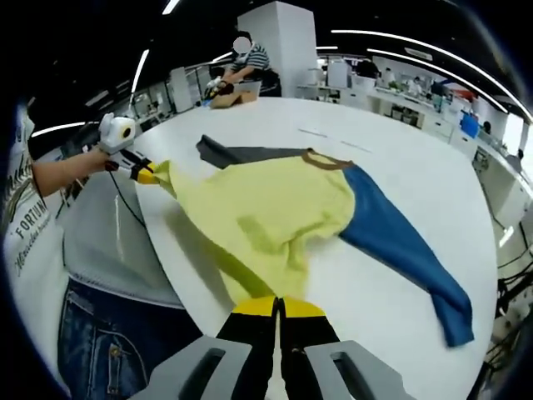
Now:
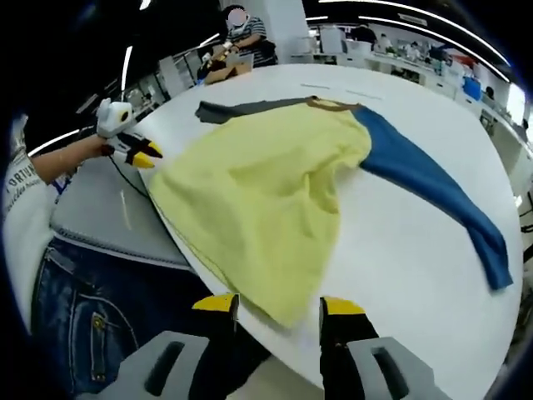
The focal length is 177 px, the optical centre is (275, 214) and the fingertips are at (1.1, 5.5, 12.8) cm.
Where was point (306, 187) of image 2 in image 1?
[285, 254]
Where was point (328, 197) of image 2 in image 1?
[302, 265]
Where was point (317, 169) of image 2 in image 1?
[297, 236]
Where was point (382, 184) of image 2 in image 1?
[357, 255]
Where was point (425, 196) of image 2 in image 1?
[396, 267]
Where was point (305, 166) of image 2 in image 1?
[288, 231]
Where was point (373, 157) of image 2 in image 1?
[353, 227]
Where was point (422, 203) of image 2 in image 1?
[392, 274]
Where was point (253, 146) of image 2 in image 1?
[246, 203]
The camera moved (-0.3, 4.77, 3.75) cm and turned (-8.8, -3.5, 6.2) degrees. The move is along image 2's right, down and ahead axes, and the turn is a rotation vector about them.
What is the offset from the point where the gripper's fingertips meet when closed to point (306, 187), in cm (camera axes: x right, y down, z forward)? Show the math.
Same point in image 1: (285, 254)
Lens distortion: small
With the camera's turn undone = (285, 254) rotated by (8.8, 3.5, -6.2) degrees = (298, 225)
Shift in y = 225 - 187 = 38 px
Pixels from centre = 225 - 214 = 11 px
Depth = (focal length × move down - pixels from centre × move ahead) / shift = (177 × 4.77 - 11 × 3.75) / 38 = (844.29 - 41.25) / 38 = 803.04 / 38 = 21.1 cm
Right of the camera ≈ 3.7 cm
Down from the camera ≈ -3.4 cm
From the fingertips = (right, down, depth) - fingertips = (3.7, -3.4, 21.1) - (1.1, 5.5, 12.8) = (2.6, -8.9, 8.3) cm
Between the fingers? no
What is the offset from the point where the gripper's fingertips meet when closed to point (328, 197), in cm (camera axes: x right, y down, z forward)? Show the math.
Same point in image 1: (302, 265)
Lens distortion: too large to triangulate
Estimated depth ≈ 19.2 cm
Right of the camera ≈ 5.9 cm
Down from the camera ≈ -1.9 cm
From the fingertips = (right, down, depth) - fingertips = (5.9, -1.9, 19.2) - (1.1, 5.5, 12.8) = (4.8, -7.4, 6.4) cm
Between the fingers? no
